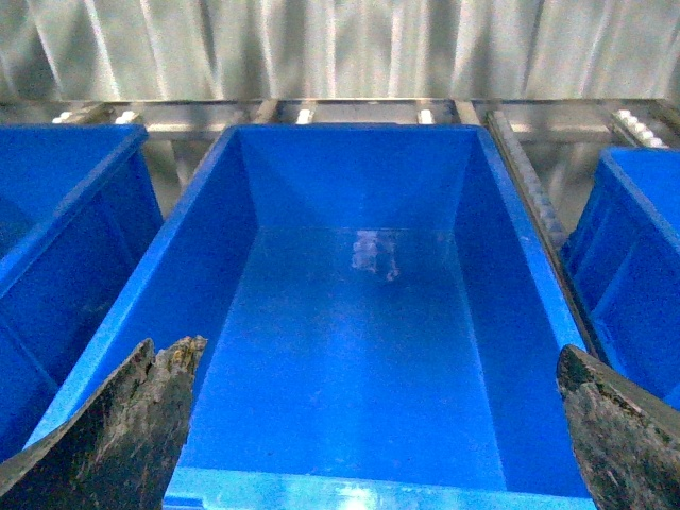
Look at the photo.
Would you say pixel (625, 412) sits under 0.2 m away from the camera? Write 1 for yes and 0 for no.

1

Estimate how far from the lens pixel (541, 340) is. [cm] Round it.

Maybe 33 cm.

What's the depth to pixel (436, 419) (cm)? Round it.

I'd estimate 43 cm.

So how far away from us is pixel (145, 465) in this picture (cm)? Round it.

That's 8 cm.

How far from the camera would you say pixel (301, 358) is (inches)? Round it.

I'd say 19 in.

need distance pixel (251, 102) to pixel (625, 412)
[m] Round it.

About 1.19 m.

